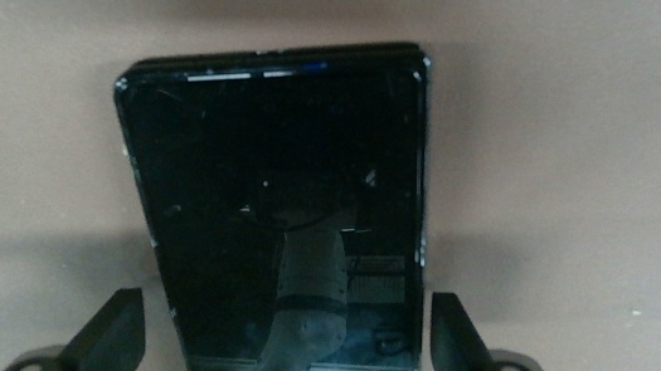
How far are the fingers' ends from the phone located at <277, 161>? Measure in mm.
69

